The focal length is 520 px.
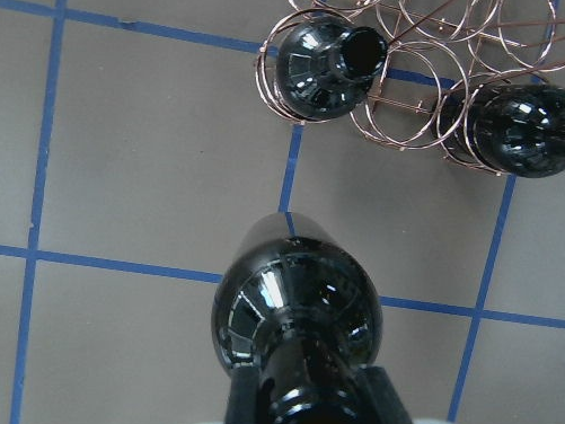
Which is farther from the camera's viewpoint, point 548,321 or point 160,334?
point 548,321

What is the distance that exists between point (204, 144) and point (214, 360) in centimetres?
23.2

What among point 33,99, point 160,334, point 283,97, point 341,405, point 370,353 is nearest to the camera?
point 341,405

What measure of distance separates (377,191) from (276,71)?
0.737ft

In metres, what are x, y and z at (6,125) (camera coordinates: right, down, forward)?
(-0.267, -0.083, 0.497)

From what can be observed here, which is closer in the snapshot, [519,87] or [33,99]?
[519,87]

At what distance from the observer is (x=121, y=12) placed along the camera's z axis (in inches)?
19.23

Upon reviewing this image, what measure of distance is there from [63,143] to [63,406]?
28.1cm

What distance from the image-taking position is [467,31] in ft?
1.713

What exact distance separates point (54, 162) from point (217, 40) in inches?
7.87

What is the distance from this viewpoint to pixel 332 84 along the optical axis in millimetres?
340

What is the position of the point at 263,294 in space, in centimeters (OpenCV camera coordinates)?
(-0.8, 3.2, 20.4)

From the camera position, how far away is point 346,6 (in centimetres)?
50.9

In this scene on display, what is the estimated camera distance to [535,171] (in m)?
0.386

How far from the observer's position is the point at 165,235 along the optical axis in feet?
1.751

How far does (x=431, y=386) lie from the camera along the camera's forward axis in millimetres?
599

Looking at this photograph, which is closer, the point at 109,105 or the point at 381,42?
the point at 381,42

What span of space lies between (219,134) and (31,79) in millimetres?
186

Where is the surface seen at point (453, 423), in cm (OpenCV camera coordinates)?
(19.8, 24.5, 61.1)

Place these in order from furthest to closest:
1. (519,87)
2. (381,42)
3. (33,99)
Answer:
(33,99) > (519,87) > (381,42)

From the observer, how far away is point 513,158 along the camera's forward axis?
0.389m

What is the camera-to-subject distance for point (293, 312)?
0.194 m

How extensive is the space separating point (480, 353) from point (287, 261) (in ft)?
1.535
